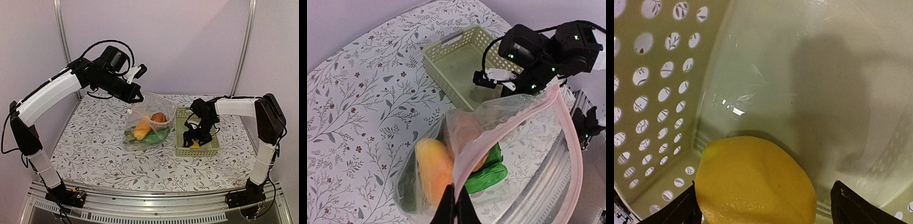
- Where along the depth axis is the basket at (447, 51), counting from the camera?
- Approximately 44.8 cm
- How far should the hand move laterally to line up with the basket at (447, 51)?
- Left: 2.4 cm
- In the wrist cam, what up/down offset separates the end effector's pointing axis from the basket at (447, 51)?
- Up: 5.0 cm
